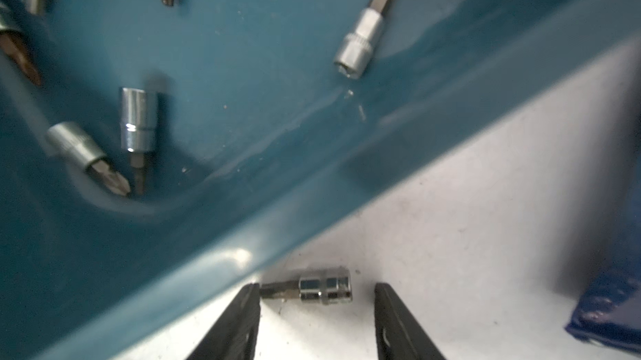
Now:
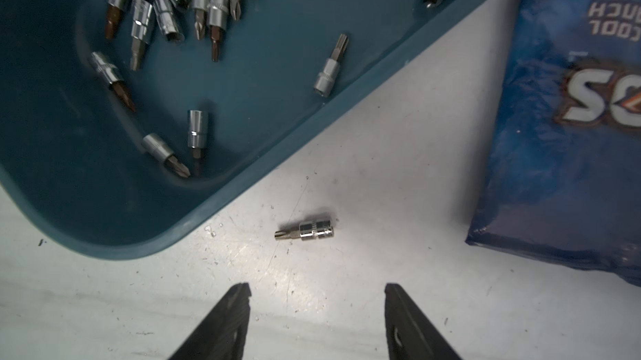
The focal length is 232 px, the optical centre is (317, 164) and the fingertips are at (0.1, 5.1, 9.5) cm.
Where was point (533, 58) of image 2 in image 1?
out of view
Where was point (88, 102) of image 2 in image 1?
out of view
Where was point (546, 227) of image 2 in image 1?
out of view
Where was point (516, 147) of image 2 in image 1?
out of view
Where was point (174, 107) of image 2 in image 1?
[104, 78]
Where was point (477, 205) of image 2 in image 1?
[592, 277]
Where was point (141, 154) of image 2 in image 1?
[48, 154]
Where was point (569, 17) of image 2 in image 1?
out of view
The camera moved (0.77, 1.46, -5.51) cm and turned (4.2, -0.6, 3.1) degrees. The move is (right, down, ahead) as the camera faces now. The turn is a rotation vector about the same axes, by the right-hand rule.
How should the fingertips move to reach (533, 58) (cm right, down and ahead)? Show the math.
Same point in image 1: out of view, so can't triangulate
Estimated depth ≈ 11.7 cm
Right of the camera ≈ 11.0 cm
Down from the camera ≈ -5.0 cm
Offset = (right, down, depth) − fingertips = (11.0, -5.0, 11.7) − (0.1, 5.1, 9.5) = (10.9, -10.1, 2.2) cm
If I closed now, would that point be between the fingertips? no
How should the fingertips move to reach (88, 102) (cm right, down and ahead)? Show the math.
Same point in image 1: out of view, so can't triangulate
Estimated depth ≈ 13.0 cm
Right of the camera ≈ -12.9 cm
Down from the camera ≈ -3.3 cm
Offset = (right, down, depth) − fingertips = (-12.9, -3.3, 13.0) − (0.1, 5.1, 9.5) = (-13.0, -8.4, 3.5) cm
If I closed now, would that point be between the fingertips? no
